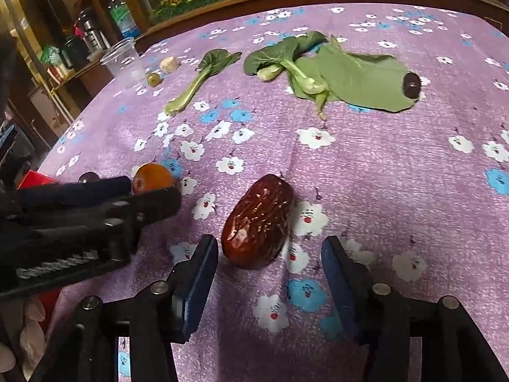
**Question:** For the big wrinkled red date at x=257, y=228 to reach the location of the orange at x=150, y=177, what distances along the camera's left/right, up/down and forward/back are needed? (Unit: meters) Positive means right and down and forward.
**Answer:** [-0.077, -0.024, +0.043]

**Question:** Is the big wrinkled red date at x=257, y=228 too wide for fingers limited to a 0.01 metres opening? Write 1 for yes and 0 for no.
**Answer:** 1

